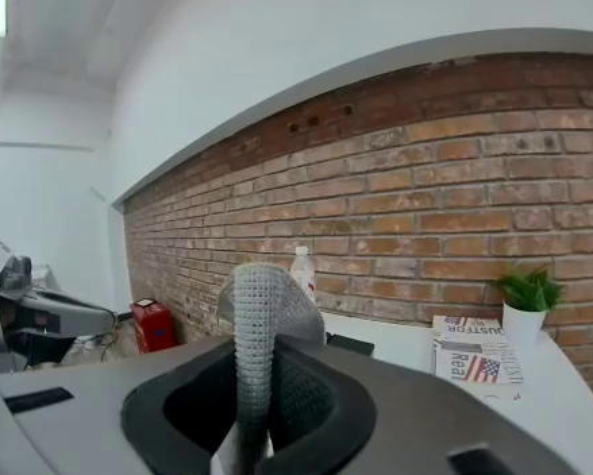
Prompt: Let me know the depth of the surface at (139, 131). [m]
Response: 1.109

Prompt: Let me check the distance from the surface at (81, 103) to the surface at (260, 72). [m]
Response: 2.907

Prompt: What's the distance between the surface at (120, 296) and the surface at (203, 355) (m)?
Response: 2.793

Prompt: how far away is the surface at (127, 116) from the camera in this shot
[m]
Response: 1.307

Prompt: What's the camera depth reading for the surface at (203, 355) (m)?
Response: 0.070

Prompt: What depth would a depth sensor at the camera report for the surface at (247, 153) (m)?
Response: 0.787

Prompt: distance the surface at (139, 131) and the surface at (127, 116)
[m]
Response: 0.565

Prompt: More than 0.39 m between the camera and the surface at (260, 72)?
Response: yes

